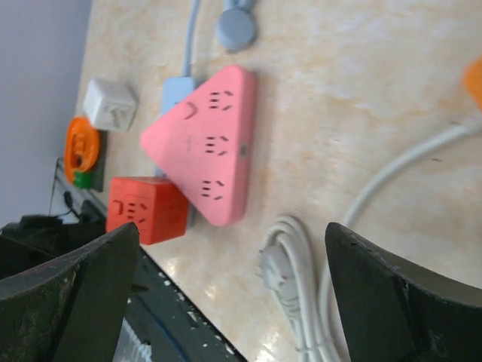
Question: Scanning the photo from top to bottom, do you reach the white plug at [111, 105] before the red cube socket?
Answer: yes

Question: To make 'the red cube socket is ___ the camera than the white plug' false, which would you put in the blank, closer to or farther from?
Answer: farther from

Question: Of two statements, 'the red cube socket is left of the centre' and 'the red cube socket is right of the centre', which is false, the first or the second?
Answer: the second

